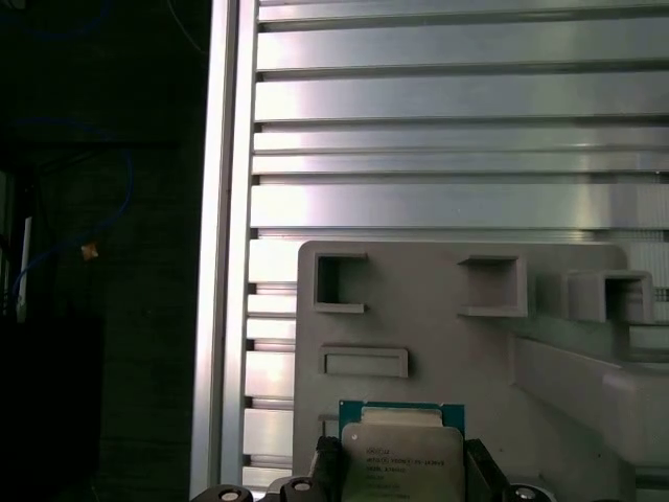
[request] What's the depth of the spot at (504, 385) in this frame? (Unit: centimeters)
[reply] 26.8 centimeters
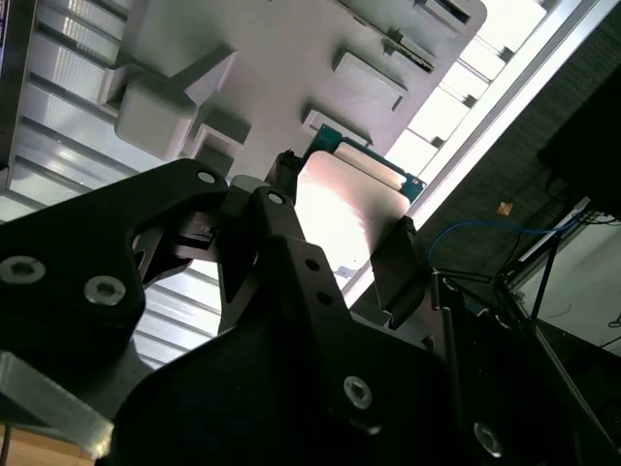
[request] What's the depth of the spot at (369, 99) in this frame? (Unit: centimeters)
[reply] 29.7 centimeters
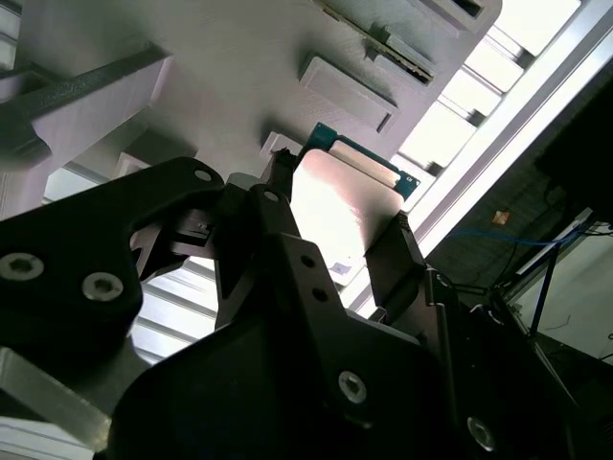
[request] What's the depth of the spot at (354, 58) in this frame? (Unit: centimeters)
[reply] 20.9 centimeters
